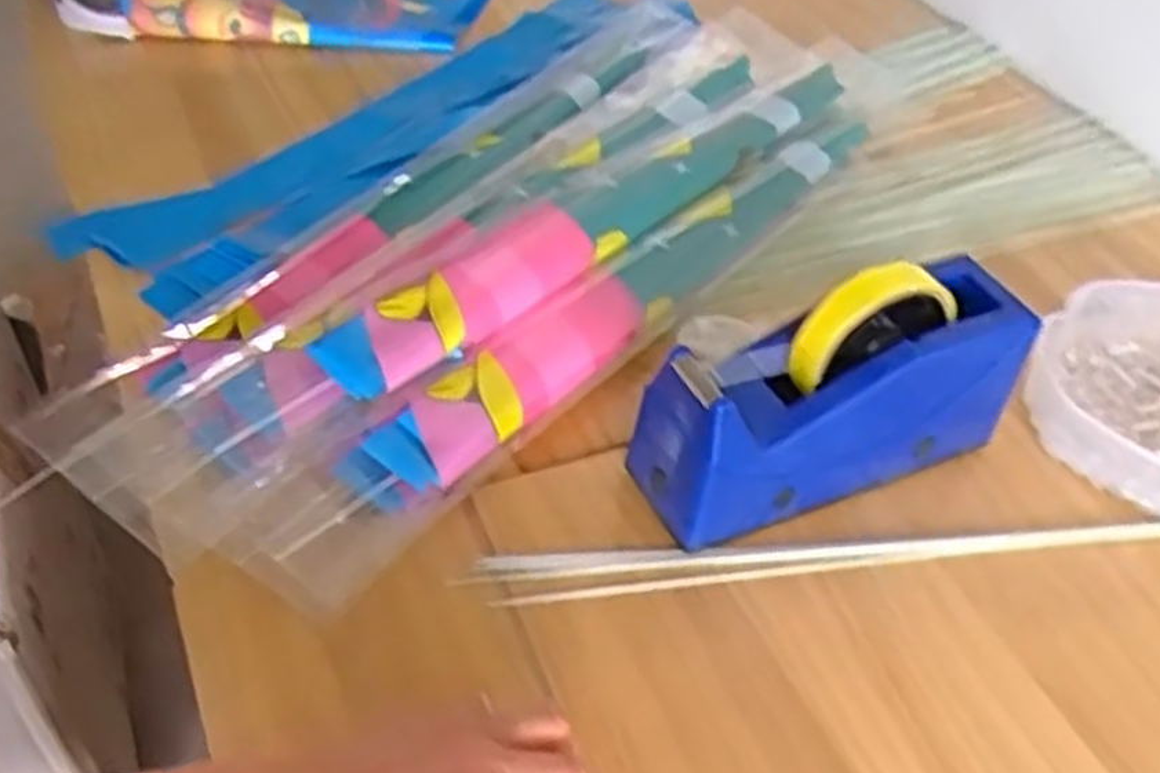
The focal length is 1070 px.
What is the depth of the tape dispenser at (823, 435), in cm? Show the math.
Edge pixels: (627, 470), (1041, 322)
True span ≈ 22.5 cm
Span in the image = √((1041 − 627)² + (470 − 322)²) = 440 px
Distance = focal length × true span ÷ span in the image = 1070 × 22.5 ÷ 440 = 54.7 cm
